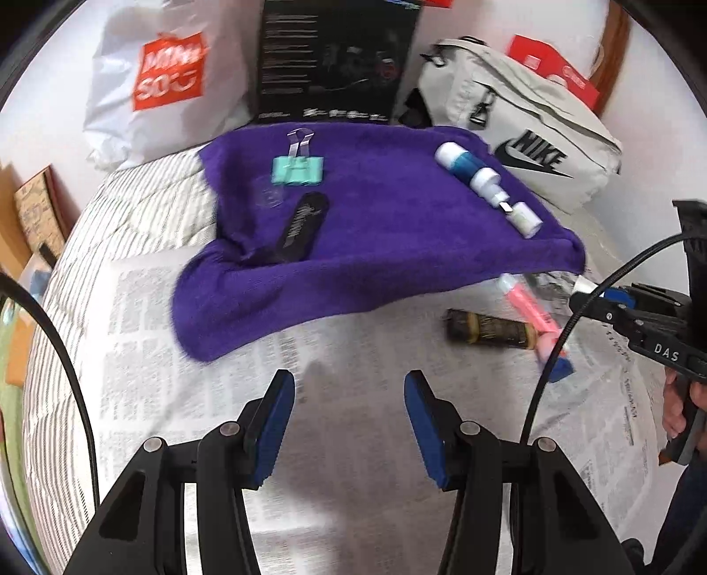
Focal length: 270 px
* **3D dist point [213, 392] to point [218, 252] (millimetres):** 77
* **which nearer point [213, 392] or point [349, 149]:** point [213, 392]
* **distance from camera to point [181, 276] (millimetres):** 124
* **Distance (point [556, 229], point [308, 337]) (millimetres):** 280
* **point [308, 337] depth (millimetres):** 159
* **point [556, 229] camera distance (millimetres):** 225
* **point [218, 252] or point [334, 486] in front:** point [334, 486]
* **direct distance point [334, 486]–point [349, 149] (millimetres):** 310
